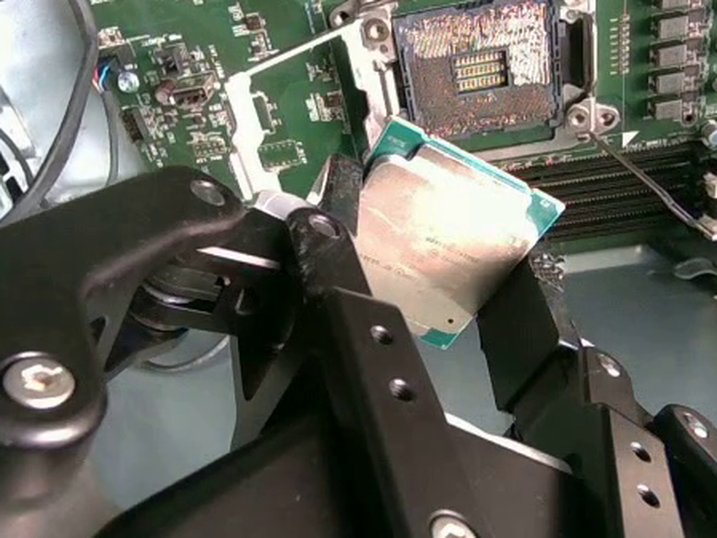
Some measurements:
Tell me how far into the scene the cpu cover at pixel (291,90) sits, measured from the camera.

0.248 meters

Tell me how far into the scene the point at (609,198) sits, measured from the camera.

0.265 meters

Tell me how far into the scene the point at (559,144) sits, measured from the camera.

0.251 meters

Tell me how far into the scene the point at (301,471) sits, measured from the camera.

0.072 meters

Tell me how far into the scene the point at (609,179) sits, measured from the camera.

0.260 meters

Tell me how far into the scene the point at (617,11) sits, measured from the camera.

0.221 meters

